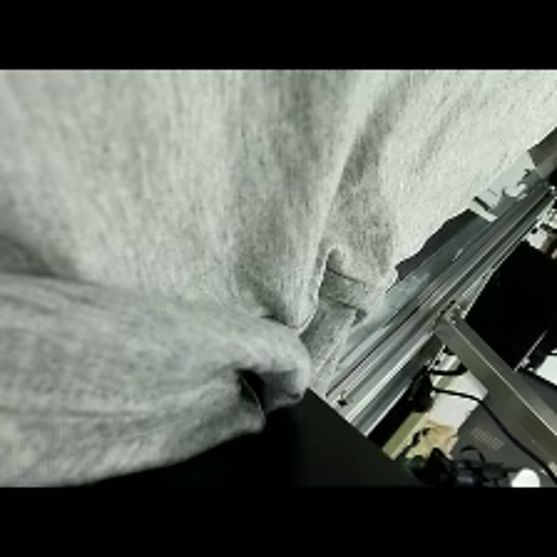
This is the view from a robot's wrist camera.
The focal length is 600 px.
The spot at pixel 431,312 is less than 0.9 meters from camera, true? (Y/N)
Y
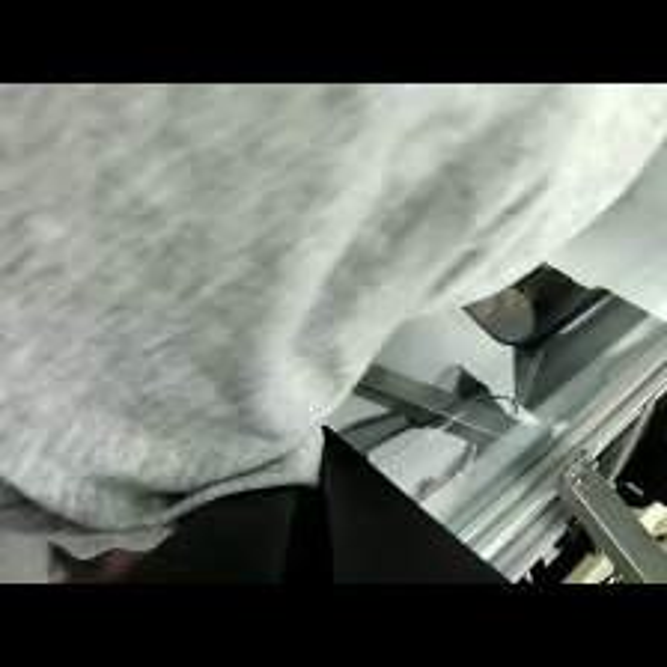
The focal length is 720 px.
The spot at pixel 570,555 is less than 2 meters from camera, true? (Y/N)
Y
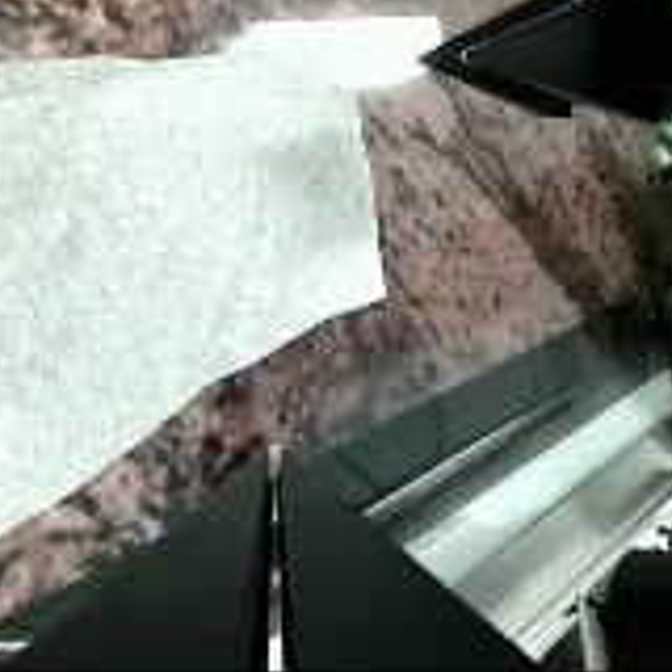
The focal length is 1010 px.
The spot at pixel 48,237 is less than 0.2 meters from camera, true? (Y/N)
N
